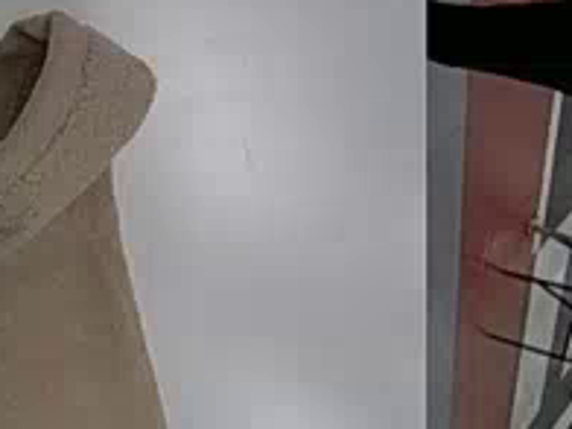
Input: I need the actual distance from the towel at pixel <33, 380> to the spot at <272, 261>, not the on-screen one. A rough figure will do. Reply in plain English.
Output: The direct distance between the towel at pixel <33, 380> and the spot at <272, 261> works out to 20 cm.
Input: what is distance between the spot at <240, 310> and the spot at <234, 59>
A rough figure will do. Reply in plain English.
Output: The Euclidean distance from the spot at <240, 310> to the spot at <234, 59> measures 19 cm.
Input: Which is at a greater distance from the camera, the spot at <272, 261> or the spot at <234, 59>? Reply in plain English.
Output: Of the pair the spot at <272, 261> and the spot at <234, 59>, the one farther out is the spot at <272, 261>.
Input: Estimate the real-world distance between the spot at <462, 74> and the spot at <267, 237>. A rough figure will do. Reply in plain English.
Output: Between the spot at <462, 74> and the spot at <267, 237>, the distance is 221 cm.
